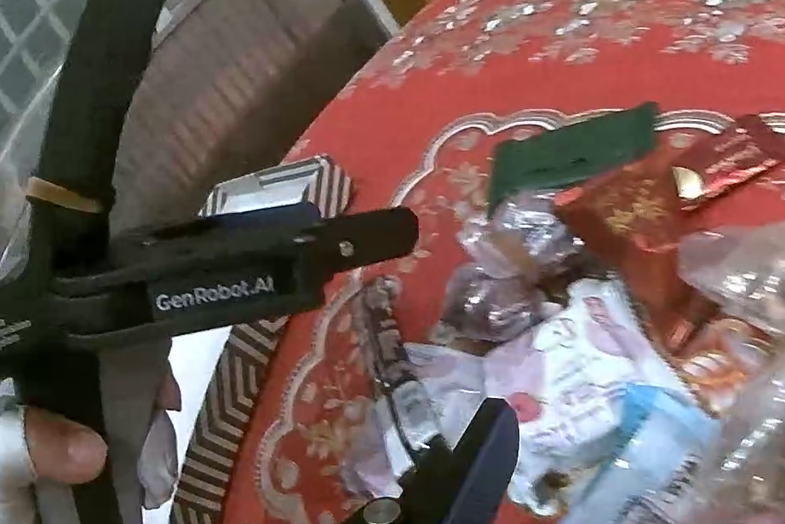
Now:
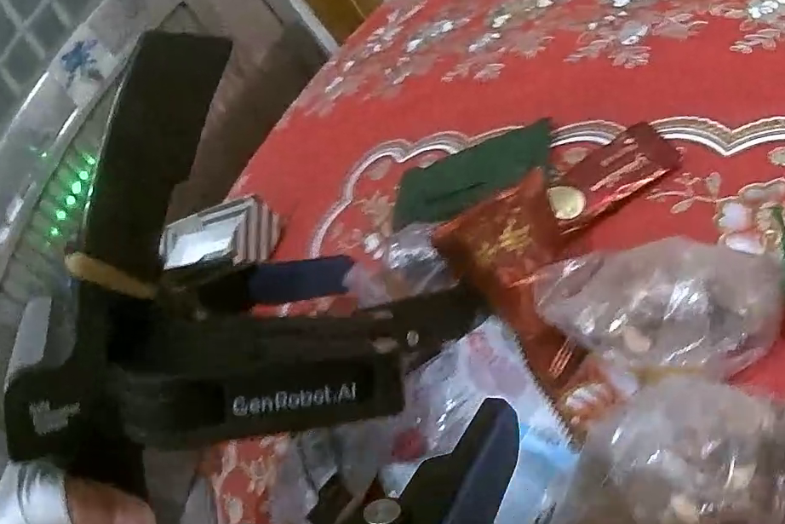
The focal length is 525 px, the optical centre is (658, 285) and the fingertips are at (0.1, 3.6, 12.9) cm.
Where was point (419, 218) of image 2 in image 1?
[523, 188]
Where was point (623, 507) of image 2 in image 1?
[766, 463]
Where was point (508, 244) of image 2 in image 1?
[642, 212]
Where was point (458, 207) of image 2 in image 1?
[567, 179]
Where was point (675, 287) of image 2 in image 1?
out of view
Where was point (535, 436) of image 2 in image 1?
[668, 397]
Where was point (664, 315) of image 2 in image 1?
out of view
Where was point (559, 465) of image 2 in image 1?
[692, 426]
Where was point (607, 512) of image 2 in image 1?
[748, 469]
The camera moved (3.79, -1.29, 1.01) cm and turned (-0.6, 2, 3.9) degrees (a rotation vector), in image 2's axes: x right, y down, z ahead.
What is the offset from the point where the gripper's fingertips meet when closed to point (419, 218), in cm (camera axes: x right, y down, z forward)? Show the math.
Match in image 1: (523, 188)
Lens distortion: too large to triangulate
Depth by eye ≈ 24.5 cm
Right of the camera ≈ -12.1 cm
Down from the camera ≈ -3.4 cm
From the fingertips = (right, down, depth) − fingertips = (-12.1, -3.4, 24.5) − (0.1, 3.6, 12.9) = (-12.2, -7.0, 11.6) cm
Between the fingers? no
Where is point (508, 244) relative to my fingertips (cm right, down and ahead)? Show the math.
Match in image 1: (642, 212)
Lens distortion: small
With the camera's turn undone = (642, 212) rotated by (0.6, -2, -3.9) degrees = (618, 208)
Parallax in x = 618 − 508 = 110 px
Pixels from centre = 618 − 658 = -40 px
Depth = (focal length × move right − pixels from centre × move ahead) ÷ parallax = (525 × 3.79 − (-40) × 1.01) ÷ 110 = (1989.75 − (-40.4)) ÷ 110 = 2030.15 ÷ 110 = 18.5 cm
Right of the camera = (x − centre x) × depth ÷ focal length = (508 − 658) × 18.5 ÷ 525 = -5.3 cm
Down from the camera = (y − centre y) × depth ÷ focal length = (244 − 285) × 18.5 ÷ 525 = -1.4 cm
From the fingertips = (right, down, depth) − fingertips = (-5.3, -1.4, 18.5) − (0.1, 3.6, 12.9) = (-5.4, -5.0, 5.6) cm
Between the fingers? no
